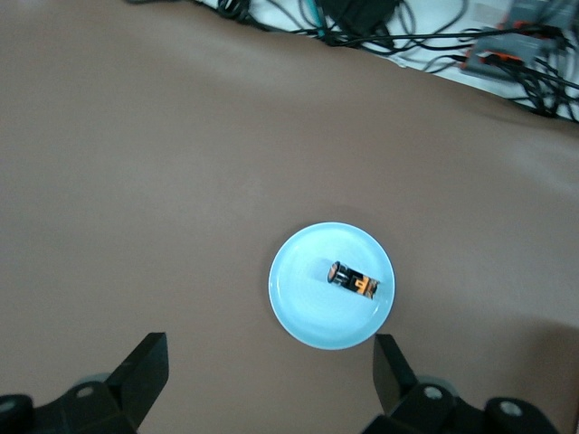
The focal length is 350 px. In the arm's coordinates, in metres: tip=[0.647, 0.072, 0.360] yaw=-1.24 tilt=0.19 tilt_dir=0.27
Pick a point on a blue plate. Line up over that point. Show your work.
Blue plate: at (308, 316)
Where the gripper would land: (283, 286)
Offset right in the picture ~ 0.035 m
Offset up in the picture ~ -0.045 m
Picture right, in the arm's axes = (cos(yaw), sin(yaw)) = (cos(-1.24), sin(-1.24)) = (0.325, -0.946)
Picture up, in the arm's axes = (-sin(yaw), cos(yaw)) = (0.946, 0.325)
Move = offset right * picture right + offset up * picture up = 0.035 * (0.325, -0.946) + (-0.045) * (0.946, 0.325) = (-0.031, -0.048) m
Target = tip + move = (0.647, 0.072) + (-0.031, -0.048) = (0.616, 0.024) m
Distance to move = sqrt((-0.031)**2 + (-0.048)**2) = 0.057 m
Lined up before the move (within 0.02 m)? 0.057 >= 0.02, so no
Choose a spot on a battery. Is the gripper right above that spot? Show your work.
Battery: at (353, 281)
Where the gripper would land: (283, 286)
Offset right in the picture ~ 0.099 m
Offset up in the picture ~ 0.008 m
Picture right, in the arm's axes = (cos(yaw), sin(yaw)) = (cos(-1.24), sin(-1.24)) = (0.325, -0.946)
Picture up, in the arm's axes = (-sin(yaw), cos(yaw)) = (0.946, 0.325)
Move = offset right * picture right + offset up * picture up = 0.099 * (0.325, -0.946) + 0.008 * (0.946, 0.325) = (0.040, -0.091) m
Target = tip + move = (0.647, 0.072) + (0.040, -0.091) = (0.687, -0.019) m
Distance to move = sqrt(0.040**2 + (-0.091)**2) = 0.099 m
Lined up (within 0.02 m)? 0.099 >= 0.02, so no
